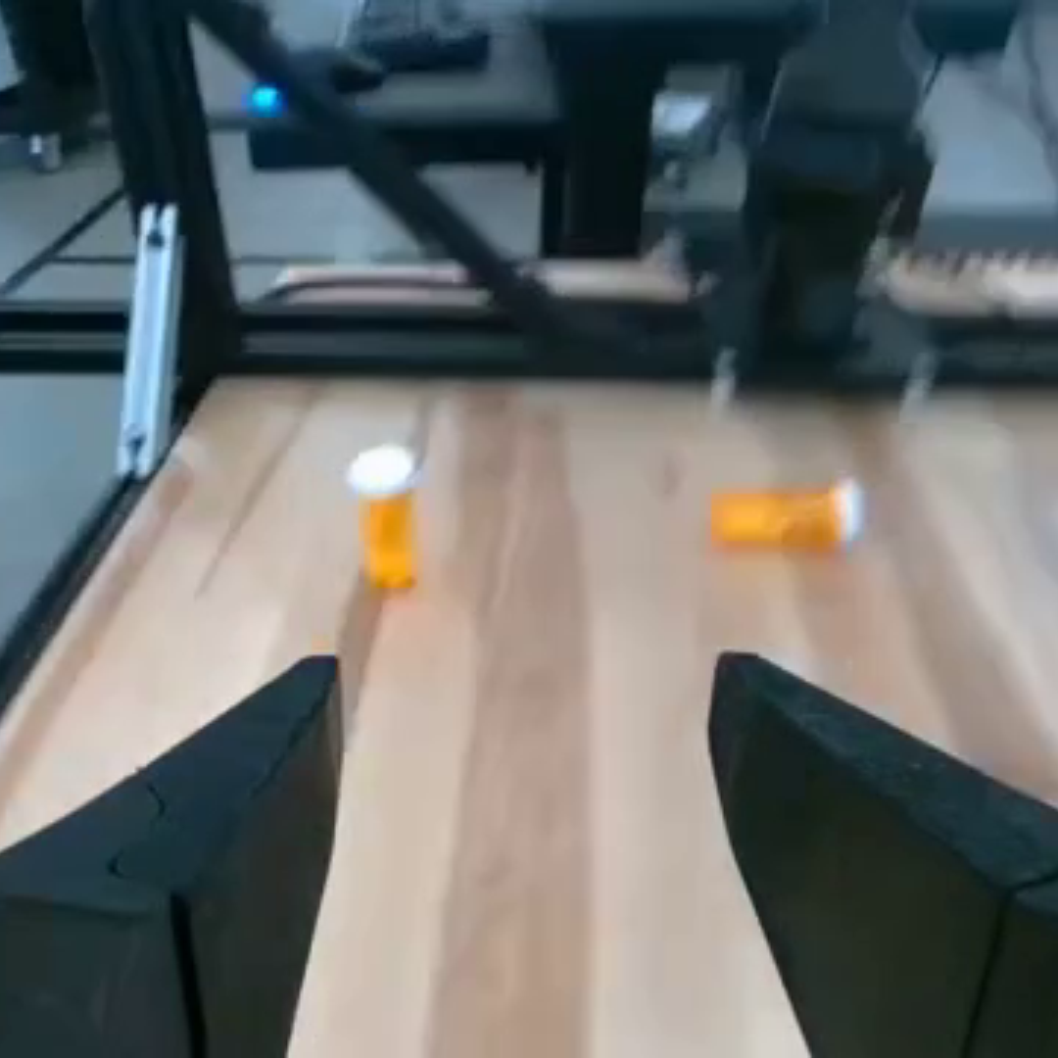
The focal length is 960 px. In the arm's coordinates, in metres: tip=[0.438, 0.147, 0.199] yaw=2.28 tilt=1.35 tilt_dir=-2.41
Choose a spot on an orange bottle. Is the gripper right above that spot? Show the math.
Orange bottle: at (780, 515)
Spot straight below the gripper: below the image
Offset right in the image ≈ 0.130 m
Offset up in the image ≈ 0.290 m
Image right, in the arm's axes = (cos(yaw), sin(yaw)) = (cos(2.28), sin(2.28)) = (-0.651, 0.759)
Image up, in the arm's axes = (-sin(yaw), cos(yaw)) = (-0.759, -0.651)
Move = offset right × image right + offset up × image up = 0.130 × (-0.651, 0.759) + 0.290 × (-0.759, -0.651) = (-0.305, -0.090) m
New position = tip + move = (0.438, 0.147) + (-0.305, -0.090) = (0.133, 0.057) m
Distance to move = √((-0.305)² + (-0.090)²) = 0.318 m
Lined up (within 0.02 m)? 0.318 ≥ 0.02, so no
